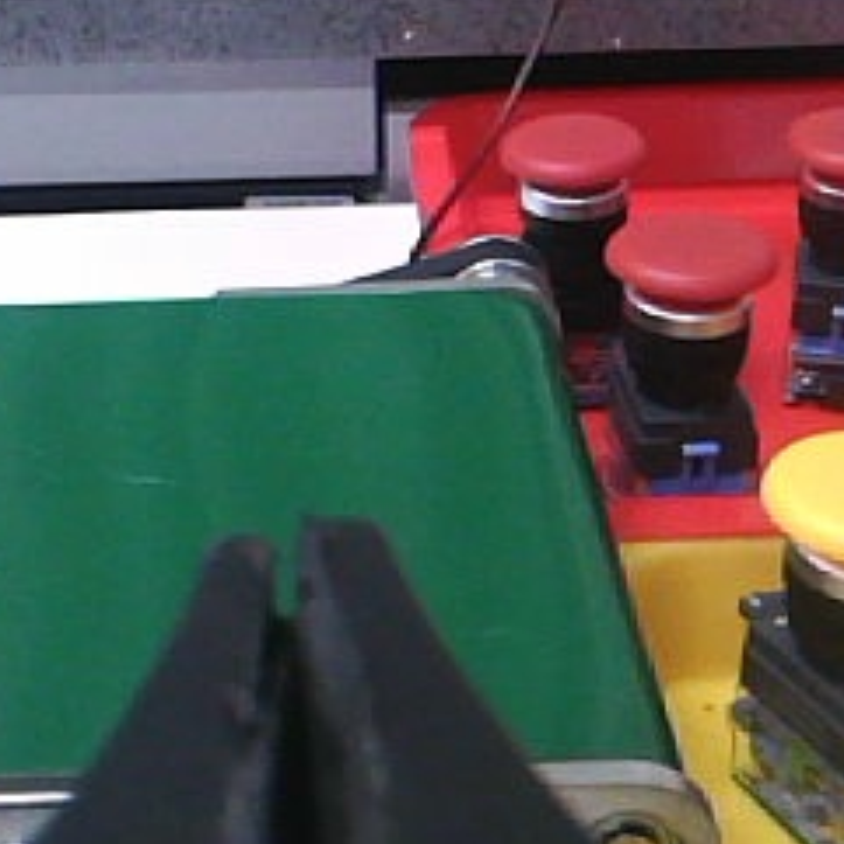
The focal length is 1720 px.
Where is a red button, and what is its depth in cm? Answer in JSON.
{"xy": [695, 260], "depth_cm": 38.9}
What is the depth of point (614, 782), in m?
0.260
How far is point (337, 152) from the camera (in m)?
0.606
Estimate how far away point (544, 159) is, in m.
0.443
